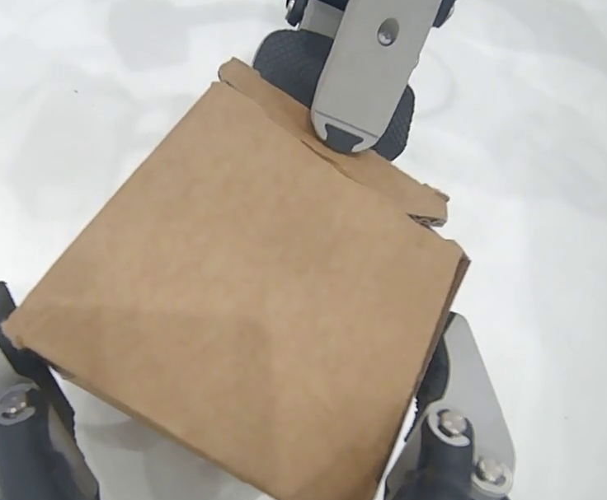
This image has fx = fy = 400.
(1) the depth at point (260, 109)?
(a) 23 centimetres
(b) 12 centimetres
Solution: b
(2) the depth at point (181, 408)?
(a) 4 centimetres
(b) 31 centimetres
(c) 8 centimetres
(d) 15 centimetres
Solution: c
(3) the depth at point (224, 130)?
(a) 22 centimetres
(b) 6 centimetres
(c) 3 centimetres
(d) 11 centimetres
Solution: d
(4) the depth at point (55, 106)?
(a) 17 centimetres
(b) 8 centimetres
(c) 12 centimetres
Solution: a
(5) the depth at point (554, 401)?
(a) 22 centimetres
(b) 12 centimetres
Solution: a
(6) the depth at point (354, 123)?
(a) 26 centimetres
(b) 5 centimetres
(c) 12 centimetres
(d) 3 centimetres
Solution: c
